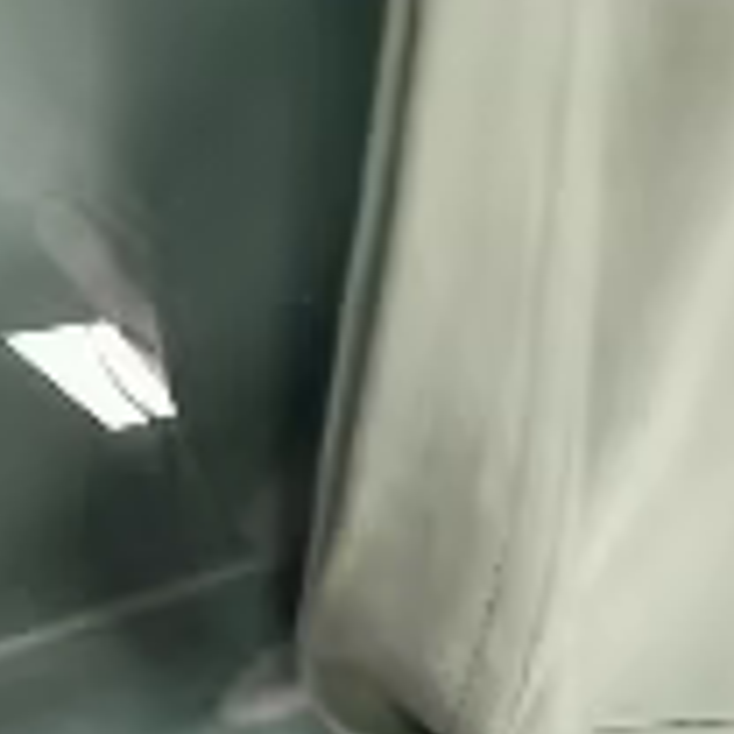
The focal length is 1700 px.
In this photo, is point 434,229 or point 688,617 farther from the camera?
point 688,617

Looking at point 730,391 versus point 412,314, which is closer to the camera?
point 412,314

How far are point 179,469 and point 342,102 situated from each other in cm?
3.1

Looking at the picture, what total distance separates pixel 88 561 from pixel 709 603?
0.099 metres

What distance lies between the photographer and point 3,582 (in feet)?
0.426

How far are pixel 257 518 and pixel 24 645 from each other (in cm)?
2.3

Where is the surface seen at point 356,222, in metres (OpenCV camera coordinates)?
(-0.001, -0.011, 0.135)

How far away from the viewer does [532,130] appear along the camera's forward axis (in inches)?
5.46

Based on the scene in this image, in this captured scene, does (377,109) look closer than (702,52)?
Yes

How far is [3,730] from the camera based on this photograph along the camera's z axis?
0.450ft

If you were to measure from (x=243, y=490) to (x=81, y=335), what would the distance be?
2.4 centimetres

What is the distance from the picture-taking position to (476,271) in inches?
5.58

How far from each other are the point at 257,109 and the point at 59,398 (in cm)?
2.5

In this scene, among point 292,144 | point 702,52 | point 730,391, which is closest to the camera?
point 292,144

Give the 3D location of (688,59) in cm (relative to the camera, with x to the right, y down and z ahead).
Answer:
(2.8, -2.6, 14.9)

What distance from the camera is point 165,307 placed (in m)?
0.127

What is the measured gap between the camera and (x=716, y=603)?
0.209 metres

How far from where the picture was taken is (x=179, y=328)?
129 mm

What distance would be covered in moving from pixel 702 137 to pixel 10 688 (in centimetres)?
7.8

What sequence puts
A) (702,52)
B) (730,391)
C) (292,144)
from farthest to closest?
(730,391) → (702,52) → (292,144)

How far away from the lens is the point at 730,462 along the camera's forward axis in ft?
0.639

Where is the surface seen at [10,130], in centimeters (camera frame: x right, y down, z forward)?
(-2.3, -1.5, 11.3)

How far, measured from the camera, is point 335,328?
0.140 m
